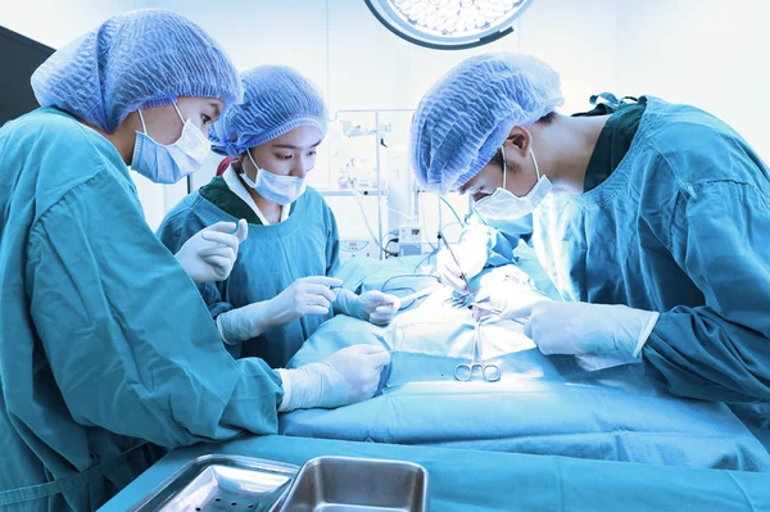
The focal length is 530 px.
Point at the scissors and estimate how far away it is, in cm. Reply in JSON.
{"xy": [476, 363], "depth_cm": 78.1}
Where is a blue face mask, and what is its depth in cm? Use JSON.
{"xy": [170, 154], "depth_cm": 78.5}
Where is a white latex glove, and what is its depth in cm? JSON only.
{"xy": [589, 329], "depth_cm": 70.3}
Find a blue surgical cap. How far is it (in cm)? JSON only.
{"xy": [135, 68], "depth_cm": 70.5}
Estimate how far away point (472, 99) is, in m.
0.78
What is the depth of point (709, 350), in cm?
61.1
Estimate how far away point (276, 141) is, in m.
1.04
